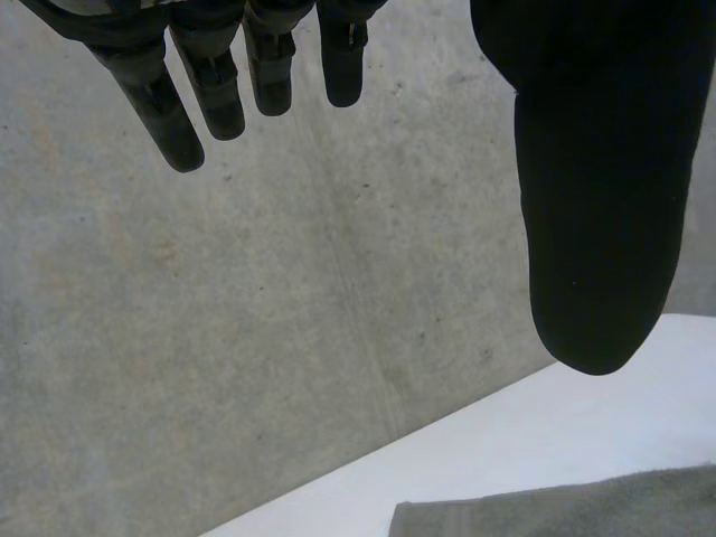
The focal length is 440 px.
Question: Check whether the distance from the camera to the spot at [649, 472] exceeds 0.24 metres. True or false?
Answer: true

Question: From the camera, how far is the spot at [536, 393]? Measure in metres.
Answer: Approximately 0.757 metres.

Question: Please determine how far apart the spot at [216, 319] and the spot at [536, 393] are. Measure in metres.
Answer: 0.547 metres or so.

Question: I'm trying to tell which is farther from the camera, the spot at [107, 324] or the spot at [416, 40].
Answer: The spot at [416, 40], by depth.

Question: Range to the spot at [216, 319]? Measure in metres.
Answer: The camera is 0.648 metres from the spot at [216, 319].

